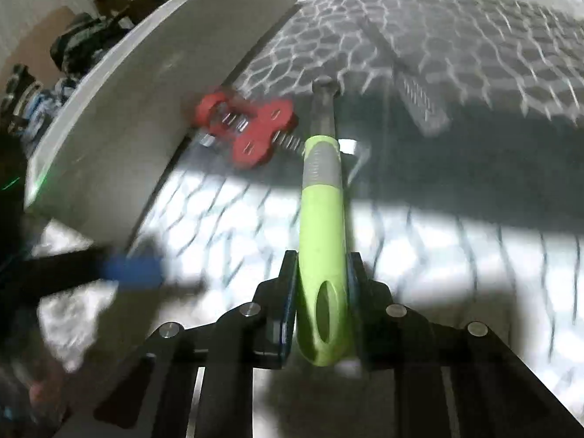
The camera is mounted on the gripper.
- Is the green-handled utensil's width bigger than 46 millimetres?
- No
